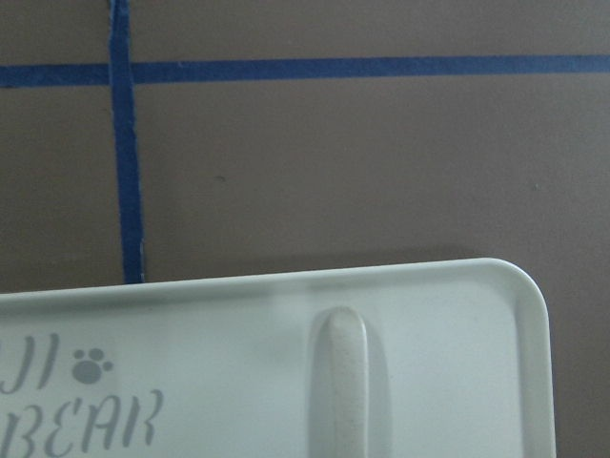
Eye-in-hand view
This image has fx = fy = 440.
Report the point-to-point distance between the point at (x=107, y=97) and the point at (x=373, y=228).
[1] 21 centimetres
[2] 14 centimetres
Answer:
[2]
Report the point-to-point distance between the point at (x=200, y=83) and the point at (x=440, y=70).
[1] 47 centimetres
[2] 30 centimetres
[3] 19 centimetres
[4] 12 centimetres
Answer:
[4]
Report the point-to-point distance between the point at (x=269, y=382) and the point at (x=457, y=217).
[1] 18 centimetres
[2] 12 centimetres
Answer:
[2]
